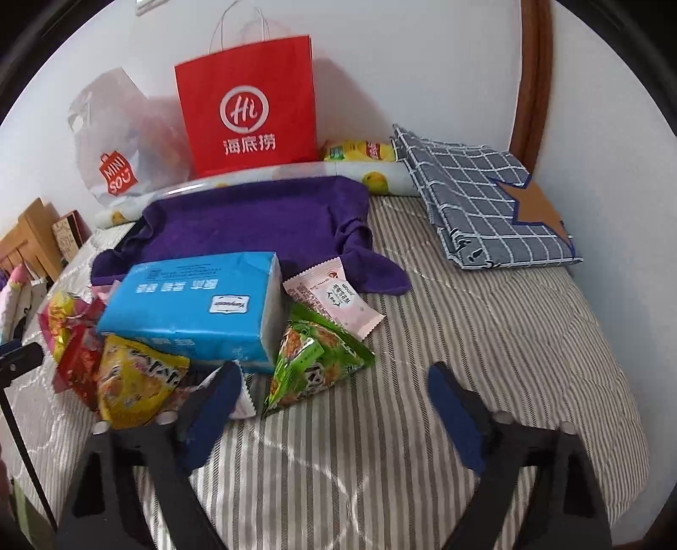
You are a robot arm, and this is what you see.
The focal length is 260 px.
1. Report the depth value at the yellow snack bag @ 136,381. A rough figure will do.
113 millimeters
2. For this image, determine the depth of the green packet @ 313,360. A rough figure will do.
144 millimeters
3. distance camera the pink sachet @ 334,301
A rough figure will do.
212 millimeters
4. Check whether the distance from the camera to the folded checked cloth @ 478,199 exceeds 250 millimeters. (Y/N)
Y
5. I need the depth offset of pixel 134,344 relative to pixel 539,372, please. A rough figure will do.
-31 millimeters
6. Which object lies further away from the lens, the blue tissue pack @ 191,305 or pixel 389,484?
the blue tissue pack @ 191,305
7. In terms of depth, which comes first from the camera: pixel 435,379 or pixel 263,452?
pixel 435,379
